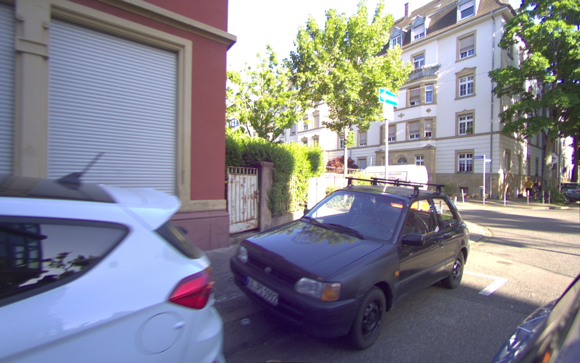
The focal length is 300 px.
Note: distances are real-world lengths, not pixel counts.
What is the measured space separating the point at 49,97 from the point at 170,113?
170 centimetres

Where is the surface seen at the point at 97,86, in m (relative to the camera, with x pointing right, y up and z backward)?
(-2.94, 1.37, -4.66)

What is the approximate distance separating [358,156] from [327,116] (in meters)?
20.4

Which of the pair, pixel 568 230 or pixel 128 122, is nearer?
pixel 128 122

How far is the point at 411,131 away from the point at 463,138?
4.85 metres

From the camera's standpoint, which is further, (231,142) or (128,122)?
(231,142)

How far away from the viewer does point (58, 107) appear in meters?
4.33

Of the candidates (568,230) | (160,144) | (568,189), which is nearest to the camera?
(160,144)

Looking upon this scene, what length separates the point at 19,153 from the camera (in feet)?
12.9

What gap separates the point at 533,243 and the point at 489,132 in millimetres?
19834

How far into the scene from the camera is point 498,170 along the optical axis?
23.1 meters

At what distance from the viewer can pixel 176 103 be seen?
214 inches

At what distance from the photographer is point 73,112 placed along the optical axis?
4.42 metres

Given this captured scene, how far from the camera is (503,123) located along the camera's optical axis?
908 inches

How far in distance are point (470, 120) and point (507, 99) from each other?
19.4 feet

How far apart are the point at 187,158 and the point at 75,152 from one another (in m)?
1.64

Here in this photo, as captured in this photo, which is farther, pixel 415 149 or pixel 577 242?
pixel 415 149

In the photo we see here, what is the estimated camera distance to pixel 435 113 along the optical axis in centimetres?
2740

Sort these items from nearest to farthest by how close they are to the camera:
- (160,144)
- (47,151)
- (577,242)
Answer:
(47,151)
(160,144)
(577,242)

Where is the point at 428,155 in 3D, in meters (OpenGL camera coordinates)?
(13.04, 2.01, -27.41)

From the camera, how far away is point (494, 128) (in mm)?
23321

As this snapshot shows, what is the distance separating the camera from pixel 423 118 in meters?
27.8

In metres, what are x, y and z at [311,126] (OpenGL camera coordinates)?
(3.62, 7.12, -43.00)
